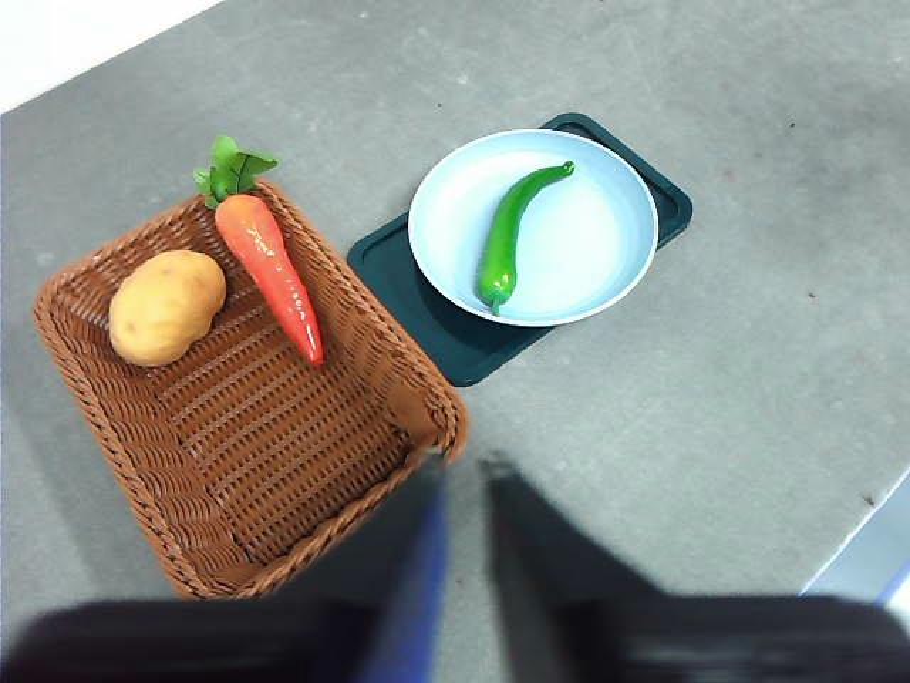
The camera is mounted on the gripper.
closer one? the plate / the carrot carrot
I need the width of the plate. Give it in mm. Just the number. 202
